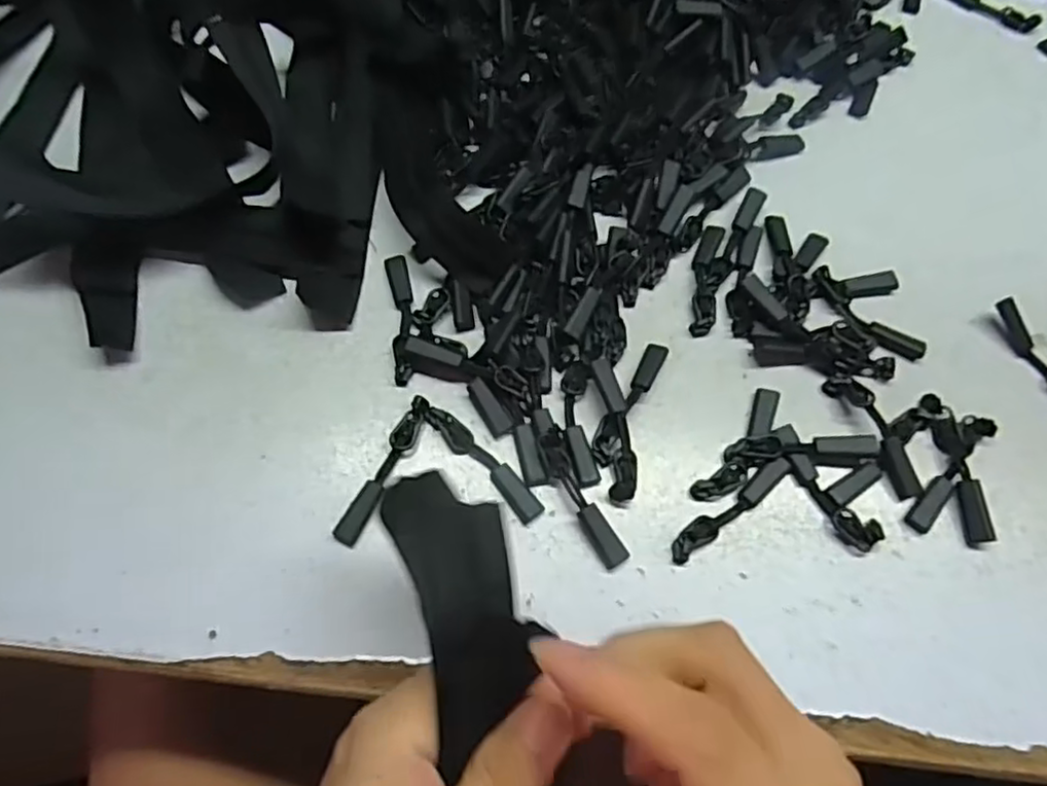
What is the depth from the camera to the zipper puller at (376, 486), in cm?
26.2
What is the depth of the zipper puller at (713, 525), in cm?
26.2
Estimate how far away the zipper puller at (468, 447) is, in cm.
26.5
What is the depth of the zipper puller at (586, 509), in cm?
25.9
